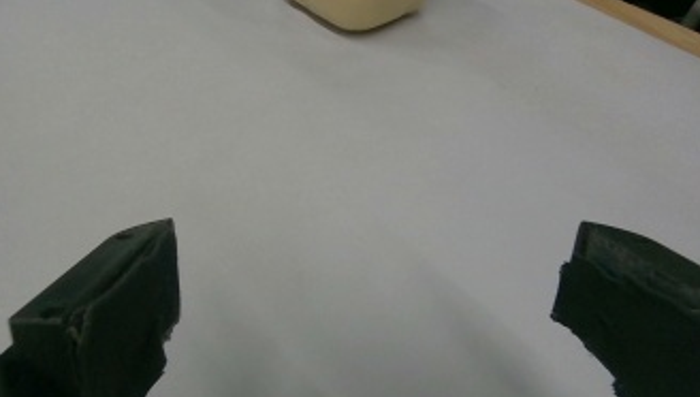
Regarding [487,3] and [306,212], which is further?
[487,3]

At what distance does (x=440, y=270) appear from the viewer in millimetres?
187

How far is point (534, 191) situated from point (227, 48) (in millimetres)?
188

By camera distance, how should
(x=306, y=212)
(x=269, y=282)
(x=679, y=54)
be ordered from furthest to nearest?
1. (x=679, y=54)
2. (x=306, y=212)
3. (x=269, y=282)

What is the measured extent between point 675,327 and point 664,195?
19.9 cm

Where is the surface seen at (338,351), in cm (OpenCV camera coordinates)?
(-0.4, 5.3, 15.8)

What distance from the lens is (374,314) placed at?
0.556 ft

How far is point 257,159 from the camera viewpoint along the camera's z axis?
0.216m

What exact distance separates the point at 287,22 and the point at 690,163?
247 millimetres

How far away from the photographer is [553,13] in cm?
36.4

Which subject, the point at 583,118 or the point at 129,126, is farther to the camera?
the point at 583,118

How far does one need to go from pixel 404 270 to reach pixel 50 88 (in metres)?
0.199

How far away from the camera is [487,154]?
0.240 meters

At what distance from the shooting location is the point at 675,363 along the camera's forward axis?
0.232 feet

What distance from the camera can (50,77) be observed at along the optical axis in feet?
0.769

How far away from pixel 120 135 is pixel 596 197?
0.229m

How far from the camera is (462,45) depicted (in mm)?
313

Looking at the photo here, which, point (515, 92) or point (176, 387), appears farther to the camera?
point (515, 92)

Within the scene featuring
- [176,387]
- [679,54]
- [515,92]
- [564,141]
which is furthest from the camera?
[679,54]

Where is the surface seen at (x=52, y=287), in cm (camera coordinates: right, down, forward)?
(-4.2, 1.3, 6.3)

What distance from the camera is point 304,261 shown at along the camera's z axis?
0.594ft

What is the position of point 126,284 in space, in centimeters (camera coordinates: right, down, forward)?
(-3.3, 1.3, 6.7)

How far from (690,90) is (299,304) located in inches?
11.67
